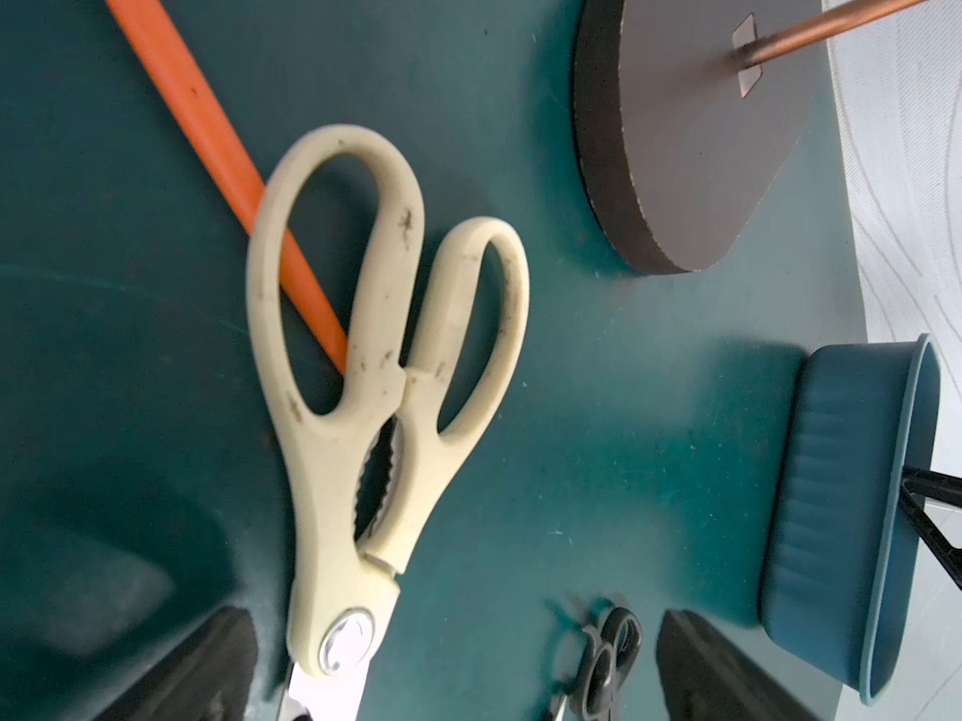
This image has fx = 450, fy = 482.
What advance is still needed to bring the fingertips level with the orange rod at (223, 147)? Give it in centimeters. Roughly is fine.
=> 3 centimeters along the approach axis.
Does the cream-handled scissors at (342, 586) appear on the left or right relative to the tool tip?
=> Easy: left.
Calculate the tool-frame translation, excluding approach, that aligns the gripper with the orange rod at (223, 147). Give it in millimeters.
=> It's 46 millimeters left and 88 millimeters up in the gripper's frame.
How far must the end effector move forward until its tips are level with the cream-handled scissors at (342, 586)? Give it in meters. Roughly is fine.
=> Close to 0.01 meters.
